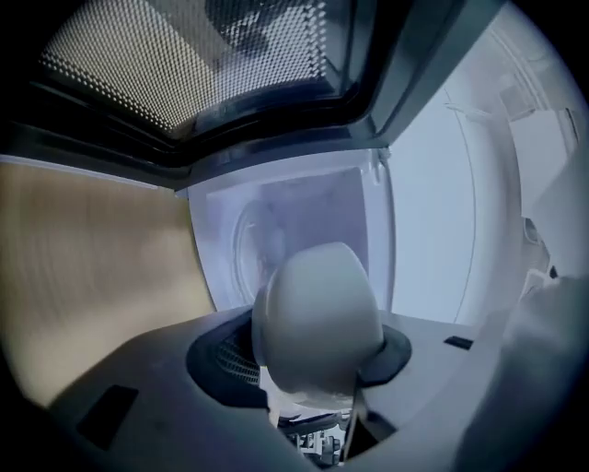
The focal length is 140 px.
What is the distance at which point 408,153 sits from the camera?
0.515 m

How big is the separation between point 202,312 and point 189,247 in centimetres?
8.3

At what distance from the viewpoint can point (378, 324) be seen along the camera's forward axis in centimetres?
6.7

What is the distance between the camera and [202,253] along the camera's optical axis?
0.152 m

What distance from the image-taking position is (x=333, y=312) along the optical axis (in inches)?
2.77

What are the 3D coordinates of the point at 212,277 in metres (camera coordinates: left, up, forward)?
(0.109, -0.056, 0.158)

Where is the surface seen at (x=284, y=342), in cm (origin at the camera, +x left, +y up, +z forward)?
(0.7, -6.0, 6.6)

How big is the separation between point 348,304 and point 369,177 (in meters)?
0.113

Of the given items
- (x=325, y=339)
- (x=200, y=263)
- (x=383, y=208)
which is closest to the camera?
(x=325, y=339)

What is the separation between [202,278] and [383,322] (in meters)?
0.193

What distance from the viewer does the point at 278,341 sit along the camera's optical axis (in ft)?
0.218

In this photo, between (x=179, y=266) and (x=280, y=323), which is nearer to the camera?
(x=280, y=323)

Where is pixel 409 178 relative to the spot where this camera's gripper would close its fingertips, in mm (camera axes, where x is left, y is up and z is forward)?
(-532, 322, 419)

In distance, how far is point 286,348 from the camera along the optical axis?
0.064m

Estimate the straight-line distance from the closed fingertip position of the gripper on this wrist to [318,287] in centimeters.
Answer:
3.9

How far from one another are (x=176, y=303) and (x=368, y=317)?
176 millimetres

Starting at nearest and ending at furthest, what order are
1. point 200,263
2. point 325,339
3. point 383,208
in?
point 325,339 < point 383,208 < point 200,263

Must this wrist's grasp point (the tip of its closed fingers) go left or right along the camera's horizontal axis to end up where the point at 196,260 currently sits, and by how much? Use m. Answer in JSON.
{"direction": "left", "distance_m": 0.133}

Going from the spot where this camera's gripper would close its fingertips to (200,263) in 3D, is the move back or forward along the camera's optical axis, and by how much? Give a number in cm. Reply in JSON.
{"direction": "forward", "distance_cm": 4.4}

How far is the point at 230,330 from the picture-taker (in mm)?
72

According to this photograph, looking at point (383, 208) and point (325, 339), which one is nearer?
point (325, 339)

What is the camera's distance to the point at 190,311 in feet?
0.409

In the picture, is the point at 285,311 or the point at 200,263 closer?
the point at 285,311

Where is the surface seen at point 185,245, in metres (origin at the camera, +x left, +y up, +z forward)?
(0.130, -0.013, 0.137)

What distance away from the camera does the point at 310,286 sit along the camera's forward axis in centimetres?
7.9

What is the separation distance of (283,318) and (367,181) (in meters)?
0.134
